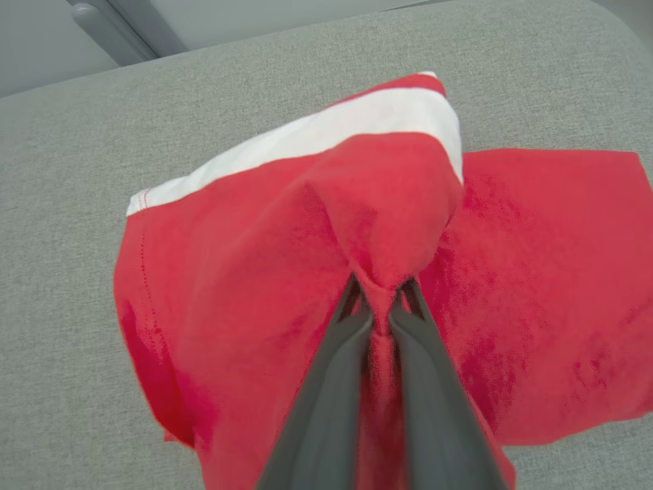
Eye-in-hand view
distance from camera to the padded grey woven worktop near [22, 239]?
205 millimetres.
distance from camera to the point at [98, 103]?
217 millimetres.
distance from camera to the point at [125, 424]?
180 millimetres.
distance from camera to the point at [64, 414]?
185 millimetres.
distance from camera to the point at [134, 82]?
217 millimetres.
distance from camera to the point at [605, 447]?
150 millimetres.
